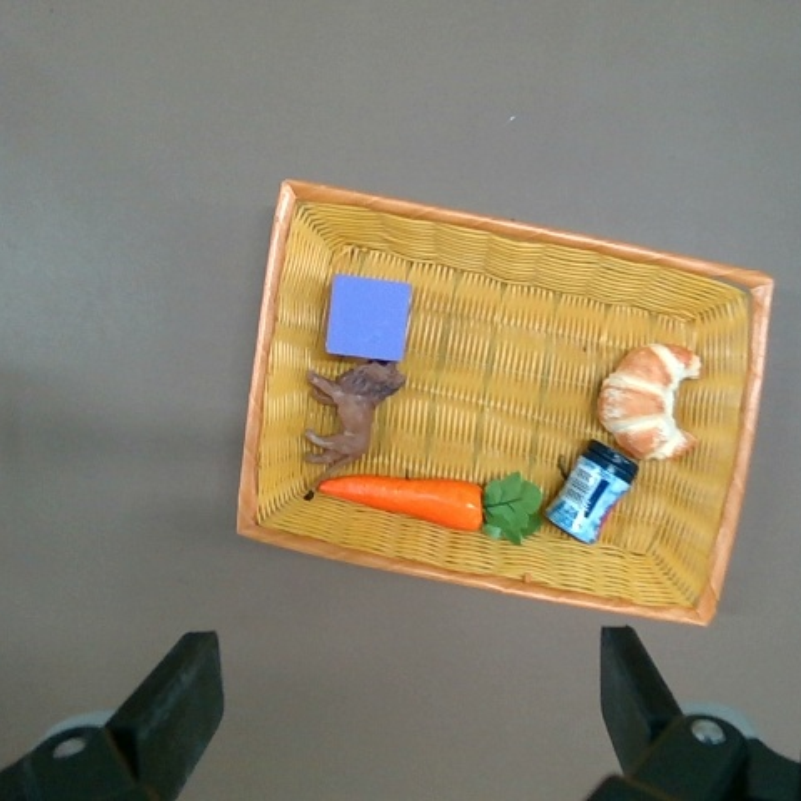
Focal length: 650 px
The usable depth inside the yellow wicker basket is 7.0 centimetres.
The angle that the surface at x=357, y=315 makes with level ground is 3°.
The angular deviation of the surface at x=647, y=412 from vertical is 88°.
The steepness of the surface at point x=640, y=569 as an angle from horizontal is 59°.
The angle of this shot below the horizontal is 85°.
